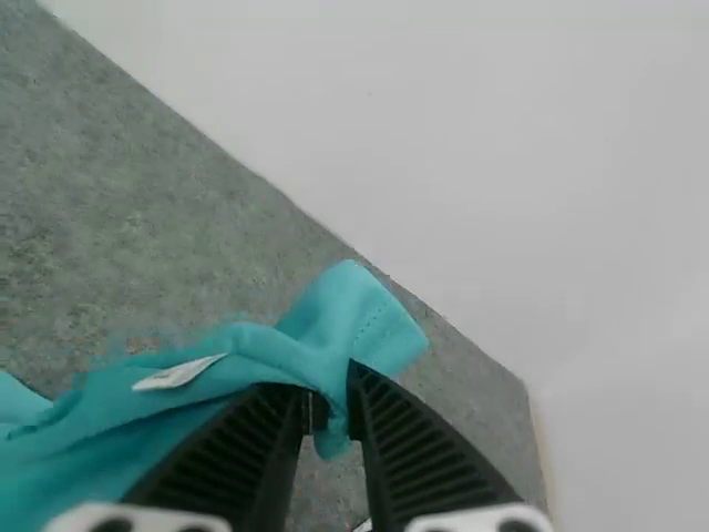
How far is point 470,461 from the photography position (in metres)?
0.088

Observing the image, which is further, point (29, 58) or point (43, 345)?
point (29, 58)

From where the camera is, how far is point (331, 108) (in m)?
0.434

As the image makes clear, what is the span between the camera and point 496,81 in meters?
0.405

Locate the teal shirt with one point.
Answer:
(334, 326)

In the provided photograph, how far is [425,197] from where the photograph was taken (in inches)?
19.40

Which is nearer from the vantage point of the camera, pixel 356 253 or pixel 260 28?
pixel 260 28

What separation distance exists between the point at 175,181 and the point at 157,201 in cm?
3.2

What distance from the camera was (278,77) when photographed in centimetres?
41.8

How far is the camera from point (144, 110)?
0.415 metres

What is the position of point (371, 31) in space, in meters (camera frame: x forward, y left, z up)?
(0.386, -0.005, 0.181)

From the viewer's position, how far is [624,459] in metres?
0.513

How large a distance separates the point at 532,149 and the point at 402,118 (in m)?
0.119

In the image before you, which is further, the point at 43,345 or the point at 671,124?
the point at 671,124

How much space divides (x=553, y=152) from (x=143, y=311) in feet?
1.174

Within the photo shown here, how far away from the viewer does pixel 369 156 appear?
1.526ft

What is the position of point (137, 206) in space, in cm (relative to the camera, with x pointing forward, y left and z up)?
(35.9, 16.3, 4.3)

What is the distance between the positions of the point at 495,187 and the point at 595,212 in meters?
0.102
